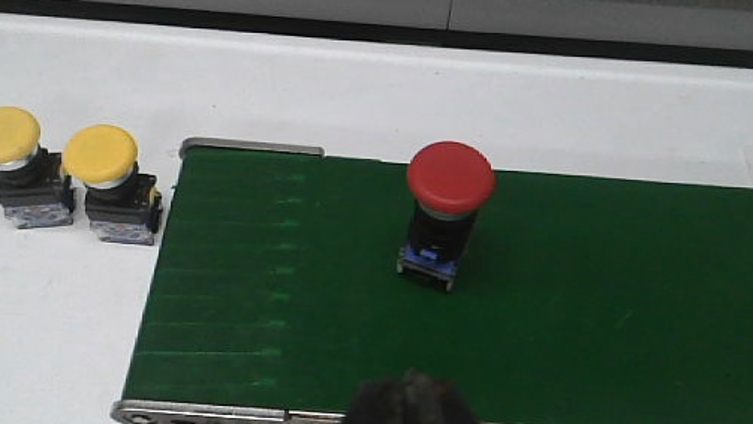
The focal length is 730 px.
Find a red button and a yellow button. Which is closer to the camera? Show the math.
Red button: pixel (449, 176), depth ~ 32.1 cm
Yellow button: pixel (3, 134), depth ~ 39.9 cm
Compare the depths: 32.1 < 39.9
Answer: red button
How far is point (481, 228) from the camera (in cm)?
40.2
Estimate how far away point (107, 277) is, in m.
0.443
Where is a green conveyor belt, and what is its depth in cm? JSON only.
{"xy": [616, 306], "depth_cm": 38.3}
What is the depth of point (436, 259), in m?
0.361
